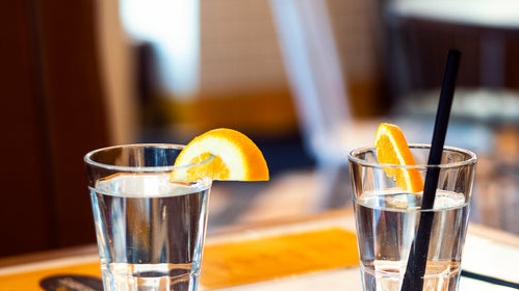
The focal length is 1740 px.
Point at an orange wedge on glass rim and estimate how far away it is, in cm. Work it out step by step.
Pixel: (223, 158)
Edge pixels: (176, 160), (264, 158)
Apparent size = √((264 - 176)² + (160 - 158)²) = 88 px
True size ≈ 5.4 cm
Distance from the camera = focal length · true size / apparent size = 1740 · 5.4 / 88 = 106.8 cm
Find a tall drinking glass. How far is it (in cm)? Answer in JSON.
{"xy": [148, 255], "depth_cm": 102.8}
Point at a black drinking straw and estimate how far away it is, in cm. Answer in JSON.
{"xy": [426, 207], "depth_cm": 103.3}
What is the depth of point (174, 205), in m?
1.018
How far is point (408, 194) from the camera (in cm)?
104.4
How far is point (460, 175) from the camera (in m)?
1.055
